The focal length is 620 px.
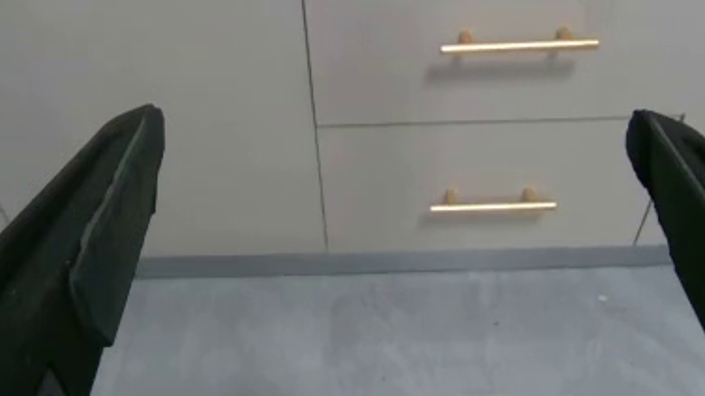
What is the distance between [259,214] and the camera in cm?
80.7

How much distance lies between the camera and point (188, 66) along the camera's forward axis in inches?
24.79

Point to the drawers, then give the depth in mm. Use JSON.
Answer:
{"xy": [546, 12], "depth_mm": 591}

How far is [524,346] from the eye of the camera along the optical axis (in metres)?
0.767

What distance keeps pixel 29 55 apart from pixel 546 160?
1.933 feet

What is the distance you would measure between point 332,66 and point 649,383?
0.524 m

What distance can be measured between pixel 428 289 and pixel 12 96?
0.546 meters

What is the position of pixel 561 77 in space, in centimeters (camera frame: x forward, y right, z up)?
(65.2, 22.7, 13.0)

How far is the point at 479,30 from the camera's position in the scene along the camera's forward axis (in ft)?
1.988

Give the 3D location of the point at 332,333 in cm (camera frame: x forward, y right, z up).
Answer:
(78.2, -2.4, -16.6)

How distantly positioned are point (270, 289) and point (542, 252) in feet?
1.231

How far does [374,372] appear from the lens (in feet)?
2.444

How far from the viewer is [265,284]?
0.832 metres

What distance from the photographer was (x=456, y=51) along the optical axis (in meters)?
0.610

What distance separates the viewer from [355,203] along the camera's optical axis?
2.608 ft
